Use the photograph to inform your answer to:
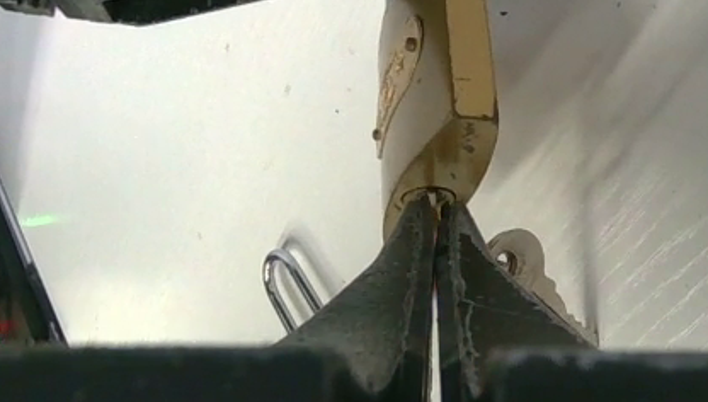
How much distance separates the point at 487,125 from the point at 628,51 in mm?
56

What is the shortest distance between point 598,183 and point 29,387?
157mm

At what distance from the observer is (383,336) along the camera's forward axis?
8.3 centimetres

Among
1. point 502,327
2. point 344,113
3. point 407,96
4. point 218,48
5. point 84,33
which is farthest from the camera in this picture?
point 84,33

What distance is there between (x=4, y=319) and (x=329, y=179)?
0.38 meters

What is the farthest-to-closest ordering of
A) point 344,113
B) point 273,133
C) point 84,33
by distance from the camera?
point 84,33, point 273,133, point 344,113

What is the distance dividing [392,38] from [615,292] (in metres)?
0.08

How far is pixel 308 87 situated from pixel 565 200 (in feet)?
0.36

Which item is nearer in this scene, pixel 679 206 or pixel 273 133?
pixel 679 206

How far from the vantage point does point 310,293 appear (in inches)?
10.63

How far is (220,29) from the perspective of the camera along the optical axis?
11.69 inches

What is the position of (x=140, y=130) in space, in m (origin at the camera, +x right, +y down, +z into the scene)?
(-0.101, -0.035, 0.365)

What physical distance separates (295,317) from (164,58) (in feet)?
0.44

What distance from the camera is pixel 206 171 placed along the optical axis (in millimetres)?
322

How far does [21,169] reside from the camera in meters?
0.51

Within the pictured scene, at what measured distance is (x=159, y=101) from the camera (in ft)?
1.14

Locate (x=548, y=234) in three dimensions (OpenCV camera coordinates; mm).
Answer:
(51, 9, 188)

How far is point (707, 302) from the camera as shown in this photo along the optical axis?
157 mm

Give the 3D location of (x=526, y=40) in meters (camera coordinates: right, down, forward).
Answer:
(0.045, -0.042, 0.184)

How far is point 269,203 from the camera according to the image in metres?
0.29

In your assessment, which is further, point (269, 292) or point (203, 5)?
point (269, 292)

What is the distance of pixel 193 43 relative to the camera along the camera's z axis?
0.32m

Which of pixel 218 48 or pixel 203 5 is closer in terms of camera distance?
pixel 203 5
